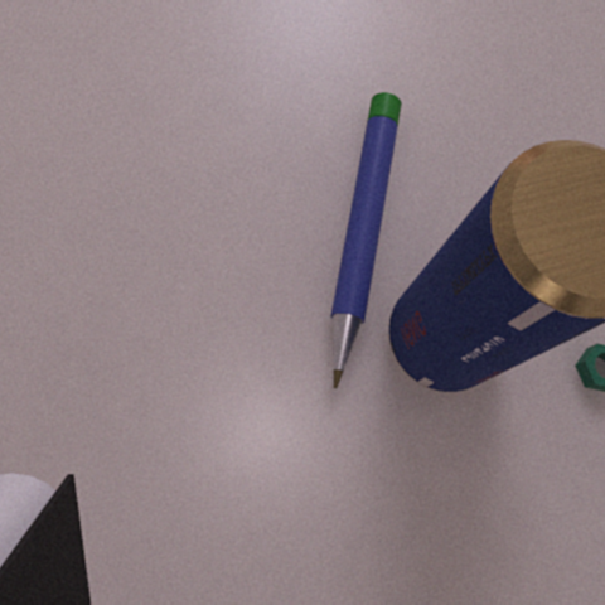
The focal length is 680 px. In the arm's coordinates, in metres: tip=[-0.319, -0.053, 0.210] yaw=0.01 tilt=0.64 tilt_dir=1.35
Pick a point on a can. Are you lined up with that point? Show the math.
Can: pixel (532, 266)
Where the gripper would land if it went straight down: (267, 522)
Offset right in the image: about 0.058 m
Offset up in the image: about 0.068 m
Image right, in the arm's axes = (cos(yaw), sin(yaw)) = (cos(0.01), sin(0.01)) = (1.000, 0.010)
Image up, in the arm's axes = (-sin(yaw), cos(yaw)) = (-0.010, 1.000)
Move = offset right * image right + offset up * image up = 0.058 * (1.000, 0.010) + 0.068 * (-0.010, 1.000) = (0.057, 0.069) m
New position = tip + move = (-0.319, -0.053) + (0.057, 0.069) = (-0.262, 0.016) m
Length of the move = sqrt(0.057^2 + 0.069^2) = 0.089 m
Lined up (within 0.02 m)? 0.089 >= 0.02, so no
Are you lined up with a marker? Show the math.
Marker: pixel (363, 227)
Where the gripper would land if it went straight down: (267, 522)
Offset right in the image: about 0.034 m
Offset up in the image: about 0.127 m
Image right, in the arm's axes = (cos(yaw), sin(yaw)) = (cos(0.01), sin(0.01)) = (1.000, 0.010)
Image up, in the arm's axes = (-sin(yaw), cos(yaw)) = (-0.010, 1.000)
Move = offset right * image right + offset up * image up = 0.034 * (1.000, 0.010) + 0.127 * (-0.010, 1.000) = (0.033, 0.127) m
New position = tip + move = (-0.319, -0.053) + (0.033, 0.127) = (-0.286, 0.074) m
Length of the move = sqrt(0.033^2 + 0.127^2) = 0.131 m
Lined up (within 0.02 m)? 0.131 >= 0.02, so no
